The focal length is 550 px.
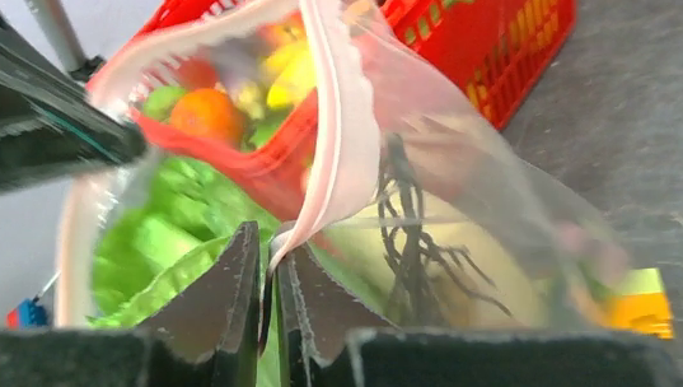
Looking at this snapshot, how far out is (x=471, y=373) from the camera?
3.4 centimetres

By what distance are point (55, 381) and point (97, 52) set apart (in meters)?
0.93

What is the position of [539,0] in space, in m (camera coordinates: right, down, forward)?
(0.188, -0.185, 0.544)

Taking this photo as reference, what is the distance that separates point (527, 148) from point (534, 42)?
107 millimetres

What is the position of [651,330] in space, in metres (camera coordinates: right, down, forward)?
(0.209, 0.093, 0.406)

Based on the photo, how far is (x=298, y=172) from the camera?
0.35 meters

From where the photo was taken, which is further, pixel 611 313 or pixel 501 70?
pixel 501 70

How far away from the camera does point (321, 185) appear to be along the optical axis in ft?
0.47

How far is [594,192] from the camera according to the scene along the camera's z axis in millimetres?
506

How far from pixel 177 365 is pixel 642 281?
0.44 meters

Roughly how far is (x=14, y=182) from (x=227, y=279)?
6.18 inches

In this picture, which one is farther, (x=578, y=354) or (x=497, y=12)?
(x=497, y=12)

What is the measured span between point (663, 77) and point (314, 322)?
1.881 ft

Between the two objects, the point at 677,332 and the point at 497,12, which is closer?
the point at 677,332

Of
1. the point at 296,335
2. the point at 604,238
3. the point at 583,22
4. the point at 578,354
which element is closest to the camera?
the point at 578,354

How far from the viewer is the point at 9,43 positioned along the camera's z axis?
202mm

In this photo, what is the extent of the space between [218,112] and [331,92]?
34.3 cm

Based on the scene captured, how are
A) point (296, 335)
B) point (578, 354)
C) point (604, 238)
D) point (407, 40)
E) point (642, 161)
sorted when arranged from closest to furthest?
point (578, 354), point (296, 335), point (407, 40), point (604, 238), point (642, 161)

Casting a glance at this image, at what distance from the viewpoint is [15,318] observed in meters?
0.70

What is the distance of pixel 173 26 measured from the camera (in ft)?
1.85

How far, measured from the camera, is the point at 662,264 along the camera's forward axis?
0.45 meters

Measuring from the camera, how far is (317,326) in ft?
0.26

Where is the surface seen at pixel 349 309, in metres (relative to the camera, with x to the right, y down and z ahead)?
(0.001, 0.018, 0.089)
